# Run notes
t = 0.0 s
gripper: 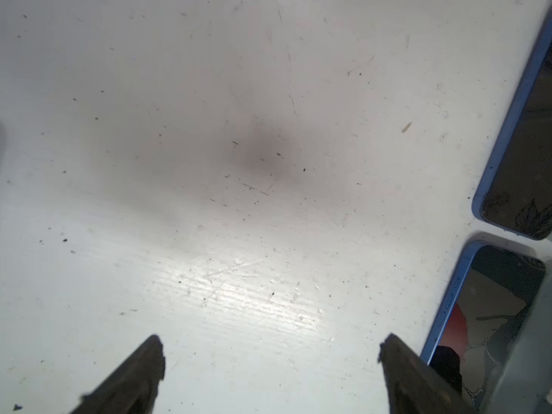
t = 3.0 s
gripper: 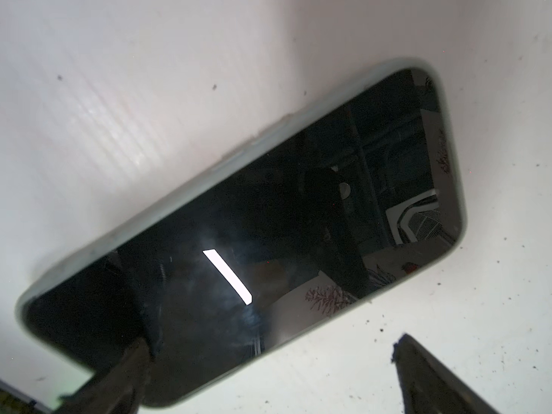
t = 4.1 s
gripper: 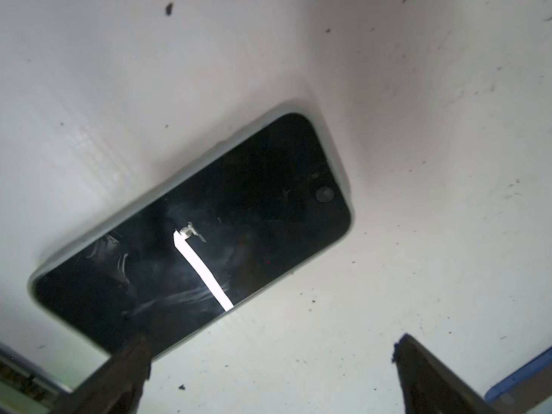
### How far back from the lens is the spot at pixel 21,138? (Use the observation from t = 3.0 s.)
Close to 0.064 m.

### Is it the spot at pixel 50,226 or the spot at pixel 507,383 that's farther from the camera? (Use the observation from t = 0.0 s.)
The spot at pixel 507,383 is deeper.

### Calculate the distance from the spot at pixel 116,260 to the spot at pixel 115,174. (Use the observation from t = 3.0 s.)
I'd say 0.024 m.

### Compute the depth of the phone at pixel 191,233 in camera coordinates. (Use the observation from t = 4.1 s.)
I'd estimate 0.120 m.

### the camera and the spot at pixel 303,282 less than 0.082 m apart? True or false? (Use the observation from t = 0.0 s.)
false

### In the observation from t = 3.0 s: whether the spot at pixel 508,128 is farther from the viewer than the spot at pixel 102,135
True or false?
true

